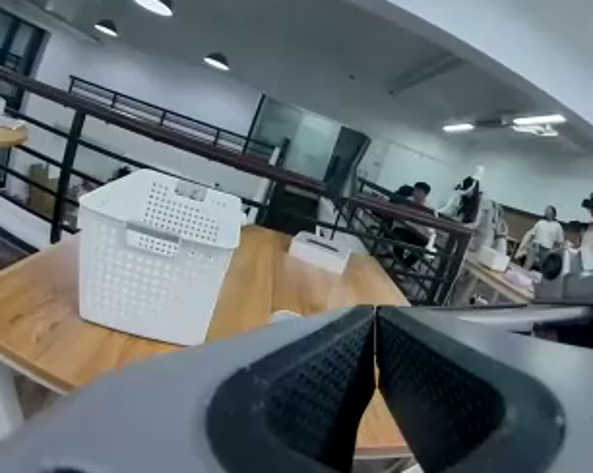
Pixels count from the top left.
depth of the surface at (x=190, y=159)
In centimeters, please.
630.6 centimeters
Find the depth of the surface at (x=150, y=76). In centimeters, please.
578.2 centimeters
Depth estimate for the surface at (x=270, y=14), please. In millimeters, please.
4323 millimeters
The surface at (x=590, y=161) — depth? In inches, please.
120.8 inches
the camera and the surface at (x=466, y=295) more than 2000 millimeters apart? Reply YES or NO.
YES
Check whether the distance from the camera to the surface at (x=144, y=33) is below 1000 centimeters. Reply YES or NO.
YES
